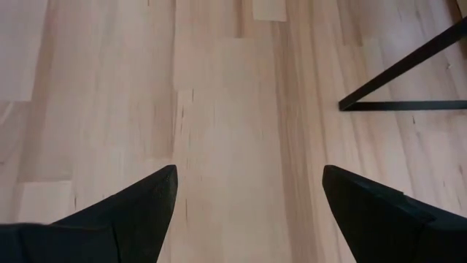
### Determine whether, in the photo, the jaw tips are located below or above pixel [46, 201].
above

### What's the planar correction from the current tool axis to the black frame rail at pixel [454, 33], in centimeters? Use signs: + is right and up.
[12.5, 6.3]

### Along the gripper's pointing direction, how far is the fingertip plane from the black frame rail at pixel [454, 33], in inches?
2.4

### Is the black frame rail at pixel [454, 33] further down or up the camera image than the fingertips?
up

